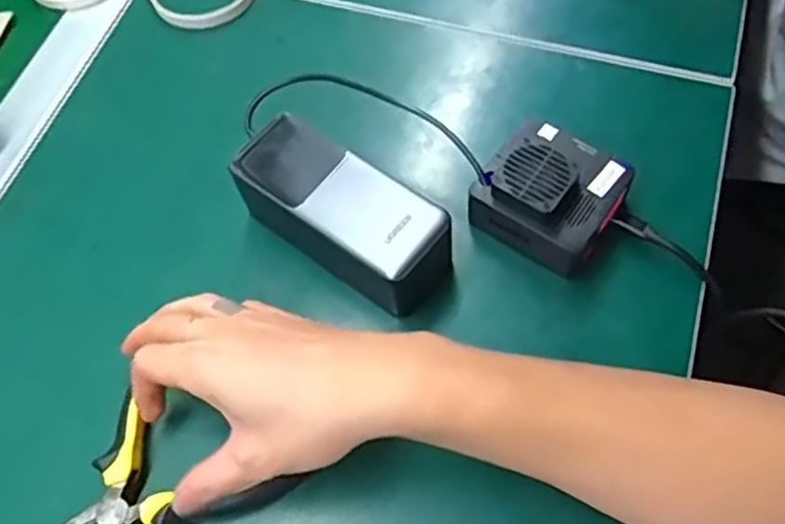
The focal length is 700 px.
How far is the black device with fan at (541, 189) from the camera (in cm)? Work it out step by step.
Edge pixels: (490, 161), (607, 228)
True size ≈ 8.2 cm
Size in the image = √((607 − 490)² + (228 − 161)²) = 135 px
Distance from the camera = focal length × true size / size in the image = 700 × 8.2 / 135 = 42.5 cm
